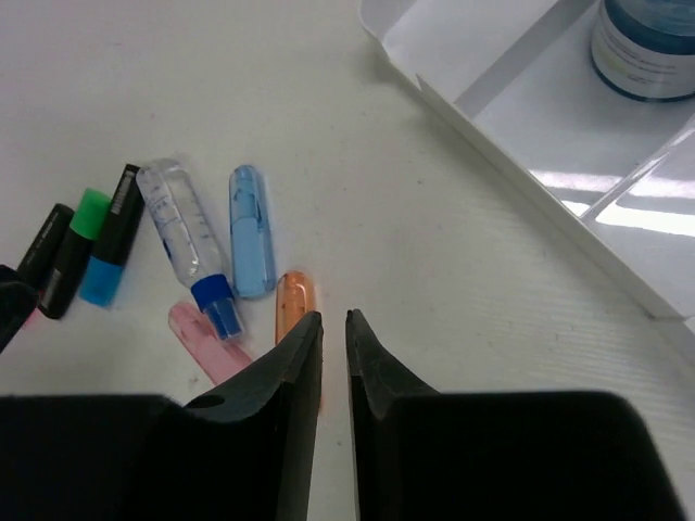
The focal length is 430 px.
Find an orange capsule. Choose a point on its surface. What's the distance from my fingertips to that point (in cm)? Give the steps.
Where the fingertips would meet: at (334, 319), depth ≈ 14.9 cm
Orange capsule: at (291, 299), depth ≈ 25.4 cm
Forward = object depth − fingertip depth = 25.4 − 14.9 = 10.5 cm
Right of the fingertips ≈ -2.9 cm
Down from the fingertips ≈ 0.2 cm
Straight-line distance = √(forward² + right² + down²) = √(10.5² + (-2.9)² + 0.2²) = 10.9 cm
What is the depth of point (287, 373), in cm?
8.9
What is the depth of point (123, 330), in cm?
31.3
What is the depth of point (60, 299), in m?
0.33
